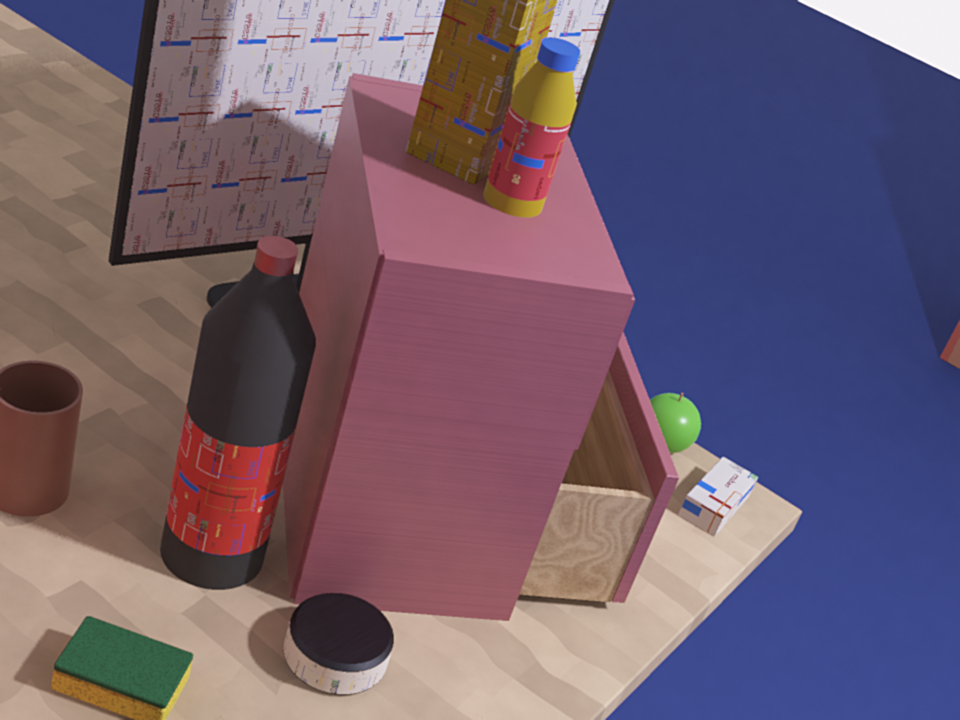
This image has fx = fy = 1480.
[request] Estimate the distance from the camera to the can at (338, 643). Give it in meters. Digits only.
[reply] 1.16
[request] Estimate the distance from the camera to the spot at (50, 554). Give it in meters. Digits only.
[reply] 1.21
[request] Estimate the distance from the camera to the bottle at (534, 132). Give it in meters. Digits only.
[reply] 1.11
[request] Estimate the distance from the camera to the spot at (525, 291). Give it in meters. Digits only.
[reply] 1.08
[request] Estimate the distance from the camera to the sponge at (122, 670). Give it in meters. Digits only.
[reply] 1.09
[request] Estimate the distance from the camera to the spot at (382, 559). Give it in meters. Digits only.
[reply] 1.22
